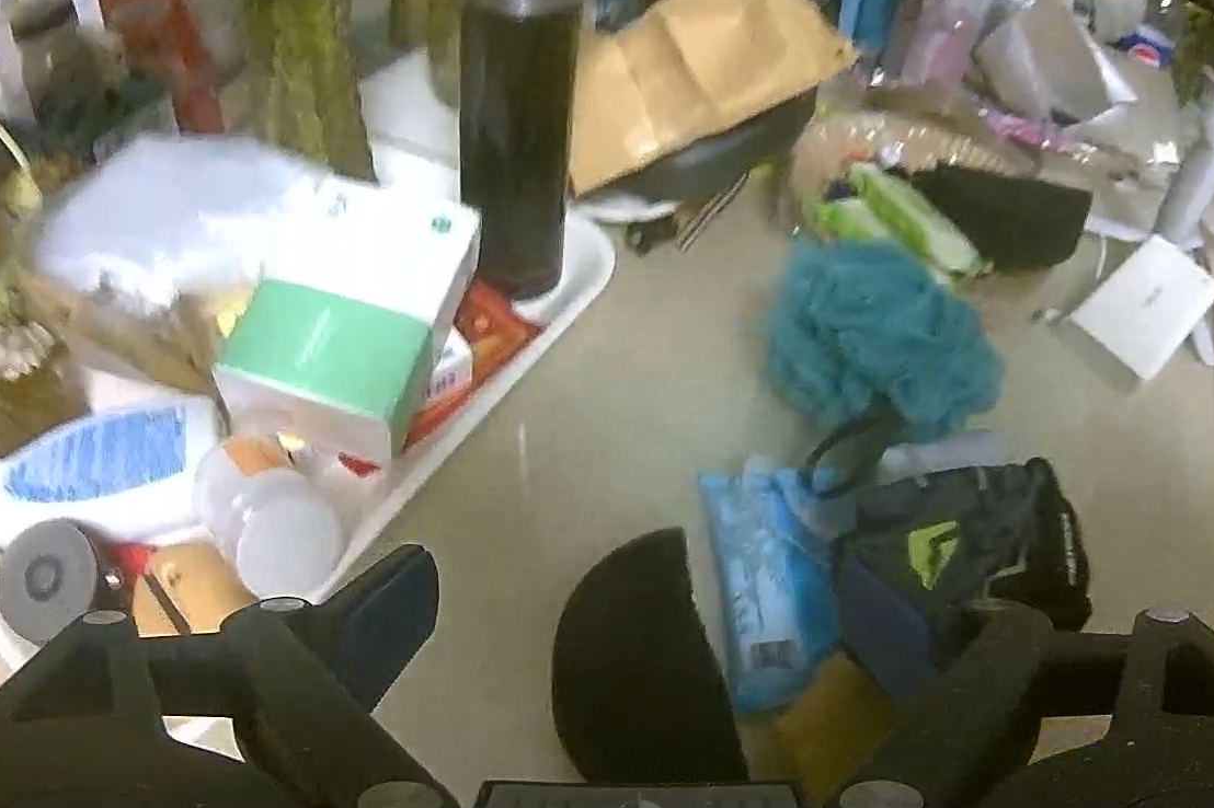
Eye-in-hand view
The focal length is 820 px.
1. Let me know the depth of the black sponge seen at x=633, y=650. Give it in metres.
About 0.310 metres.
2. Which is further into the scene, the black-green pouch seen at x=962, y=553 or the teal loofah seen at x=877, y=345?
The teal loofah.
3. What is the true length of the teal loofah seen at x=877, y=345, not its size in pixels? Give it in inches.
About 5.1 inches.
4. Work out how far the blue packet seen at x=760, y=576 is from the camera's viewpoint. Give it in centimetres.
About 37.2 centimetres.
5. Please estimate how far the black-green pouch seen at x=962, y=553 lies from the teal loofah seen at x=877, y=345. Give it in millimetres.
About 112 millimetres.
